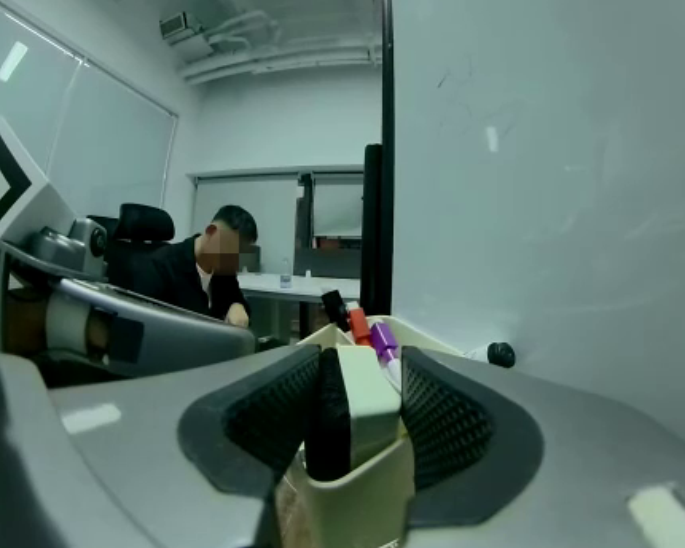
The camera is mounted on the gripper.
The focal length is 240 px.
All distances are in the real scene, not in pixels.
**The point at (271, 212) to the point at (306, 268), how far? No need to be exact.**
Just about 0.71 m.

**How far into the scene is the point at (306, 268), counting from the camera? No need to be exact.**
The depth is 2.13 m.

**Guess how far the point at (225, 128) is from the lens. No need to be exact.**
Close to 2.16 m.

